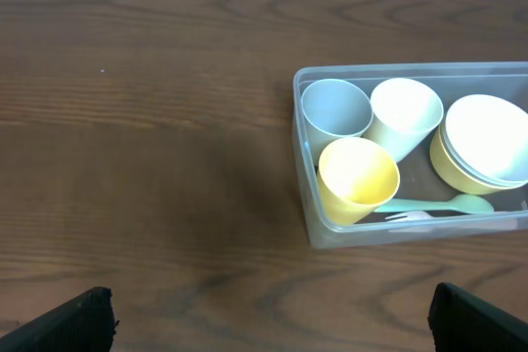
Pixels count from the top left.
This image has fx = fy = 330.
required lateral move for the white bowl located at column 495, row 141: right
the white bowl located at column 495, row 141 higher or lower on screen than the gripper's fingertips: higher
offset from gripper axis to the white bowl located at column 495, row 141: 284 mm right, then 60 mm down
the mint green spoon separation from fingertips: 386 mm
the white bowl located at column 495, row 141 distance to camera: 407 mm
